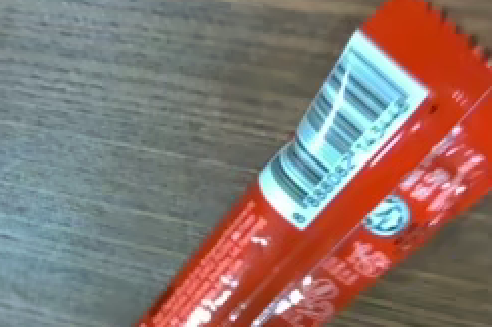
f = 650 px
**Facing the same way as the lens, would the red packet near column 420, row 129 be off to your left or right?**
right

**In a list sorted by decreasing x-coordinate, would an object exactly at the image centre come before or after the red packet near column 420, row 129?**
after

